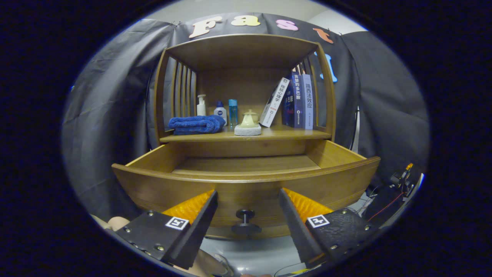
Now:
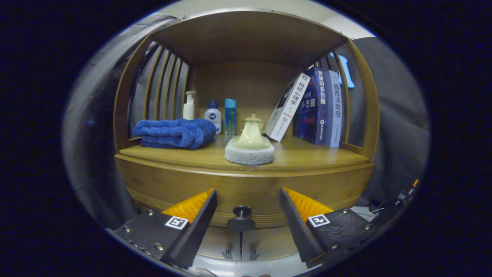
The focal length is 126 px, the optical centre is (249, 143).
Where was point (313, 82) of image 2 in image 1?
[291, 83]
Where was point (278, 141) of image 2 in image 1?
[268, 126]
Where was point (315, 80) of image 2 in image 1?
[292, 82]
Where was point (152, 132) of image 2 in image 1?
[185, 124]
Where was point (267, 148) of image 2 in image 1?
[257, 127]
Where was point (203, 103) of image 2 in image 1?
[212, 103]
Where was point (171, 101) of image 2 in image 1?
[187, 103]
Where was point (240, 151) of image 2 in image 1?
[243, 128]
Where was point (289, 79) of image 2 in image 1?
[276, 80]
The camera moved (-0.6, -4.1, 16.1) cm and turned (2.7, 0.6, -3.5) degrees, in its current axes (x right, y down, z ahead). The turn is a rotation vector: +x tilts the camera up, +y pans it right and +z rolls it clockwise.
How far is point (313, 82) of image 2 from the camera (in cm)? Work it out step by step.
Same point in image 1: (291, 83)
Lens distortion: too large to triangulate
Estimated depth ≈ 29.5 cm
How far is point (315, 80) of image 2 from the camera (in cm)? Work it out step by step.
Same point in image 1: (292, 82)
Lens distortion: too large to triangulate
Estimated depth ≈ 28.3 cm
